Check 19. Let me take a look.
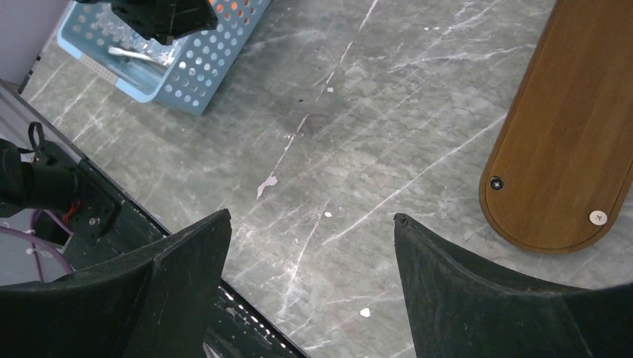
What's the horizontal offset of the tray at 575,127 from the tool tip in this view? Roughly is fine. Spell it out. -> Right twenty-two centimetres.
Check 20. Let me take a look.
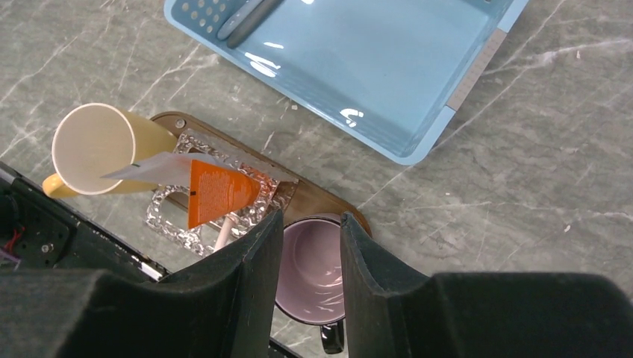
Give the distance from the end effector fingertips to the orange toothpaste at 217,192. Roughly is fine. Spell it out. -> Eleven centimetres.
